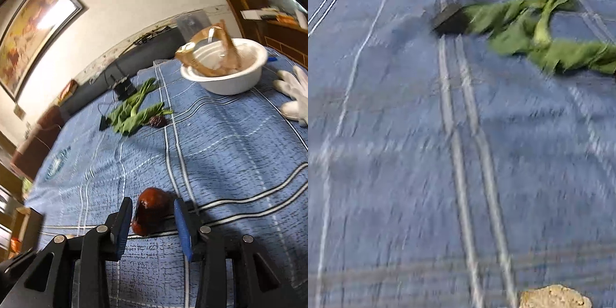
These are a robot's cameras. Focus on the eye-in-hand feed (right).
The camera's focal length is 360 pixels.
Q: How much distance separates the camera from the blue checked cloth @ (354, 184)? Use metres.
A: It's roughly 0.185 metres from the lens.
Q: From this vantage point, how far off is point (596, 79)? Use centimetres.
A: I'd say 26.5 centimetres.
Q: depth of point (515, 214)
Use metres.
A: Around 0.170 metres.
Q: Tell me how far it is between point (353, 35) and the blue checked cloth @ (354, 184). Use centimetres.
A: Looks like 20.0 centimetres.
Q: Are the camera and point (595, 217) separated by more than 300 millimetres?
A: No
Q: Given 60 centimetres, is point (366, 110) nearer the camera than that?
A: Yes
